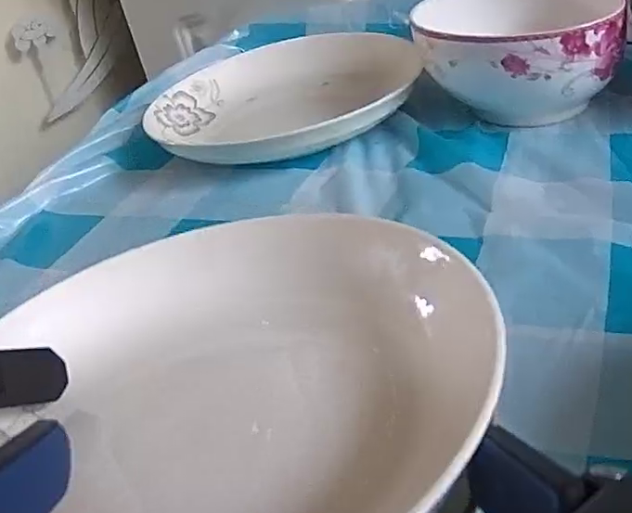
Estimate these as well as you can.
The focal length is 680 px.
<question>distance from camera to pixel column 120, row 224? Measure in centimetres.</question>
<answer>35 cm.</answer>
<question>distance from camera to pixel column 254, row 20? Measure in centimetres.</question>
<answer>61 cm.</answer>
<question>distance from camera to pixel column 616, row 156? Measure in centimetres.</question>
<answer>30 cm.</answer>
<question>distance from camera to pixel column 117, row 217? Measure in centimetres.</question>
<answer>36 cm.</answer>
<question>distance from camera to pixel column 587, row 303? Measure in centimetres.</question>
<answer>22 cm.</answer>
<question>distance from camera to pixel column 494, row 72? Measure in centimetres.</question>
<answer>31 cm.</answer>
